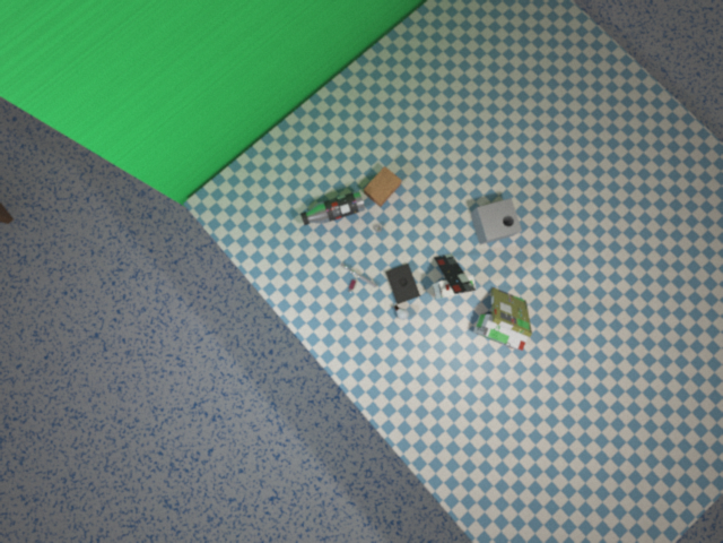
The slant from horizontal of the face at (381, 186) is 0°.
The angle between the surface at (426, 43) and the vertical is 90°.
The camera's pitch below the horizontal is 83°.
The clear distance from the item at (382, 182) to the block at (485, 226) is 17.8cm.
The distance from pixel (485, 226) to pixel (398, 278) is 22.4cm.
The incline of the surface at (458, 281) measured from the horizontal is 53°.
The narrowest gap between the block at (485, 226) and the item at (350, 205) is 24.9cm.
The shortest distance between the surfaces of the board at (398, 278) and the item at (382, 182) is 14.8cm.
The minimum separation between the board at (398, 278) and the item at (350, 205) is 14.9cm.
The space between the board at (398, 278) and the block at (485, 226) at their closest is 17.4cm.
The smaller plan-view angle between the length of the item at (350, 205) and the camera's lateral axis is 18°.
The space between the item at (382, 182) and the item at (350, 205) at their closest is 1.2cm.
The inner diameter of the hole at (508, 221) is 2.6cm.
